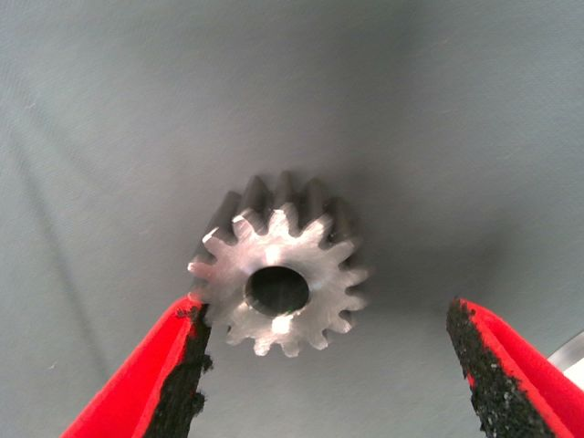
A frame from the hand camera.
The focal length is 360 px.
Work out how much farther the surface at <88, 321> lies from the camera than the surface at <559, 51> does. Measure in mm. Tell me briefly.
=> Just about 41 mm.
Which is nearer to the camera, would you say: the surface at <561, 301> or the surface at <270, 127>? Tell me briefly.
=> Closer: the surface at <270, 127>
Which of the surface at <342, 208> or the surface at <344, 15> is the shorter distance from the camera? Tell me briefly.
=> The surface at <344, 15>, by the look of it.
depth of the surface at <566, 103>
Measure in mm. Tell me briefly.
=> The depth is 92 mm.
